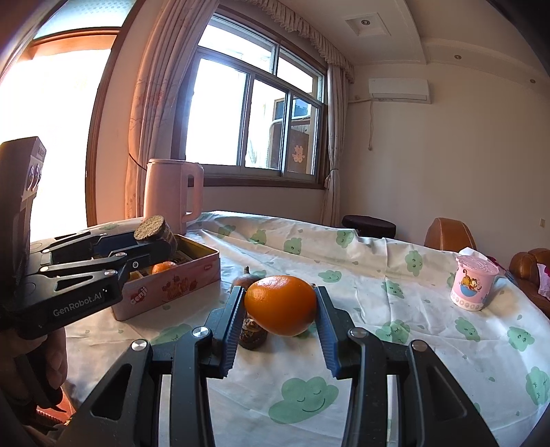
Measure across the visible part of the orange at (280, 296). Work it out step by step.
Actual span: about 3.1 cm
Endpoints: (280, 275), (280, 335)
Span in pixels = 335 - 275 = 60 px
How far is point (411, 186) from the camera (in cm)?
204.7
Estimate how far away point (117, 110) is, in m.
0.76
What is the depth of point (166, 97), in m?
0.87
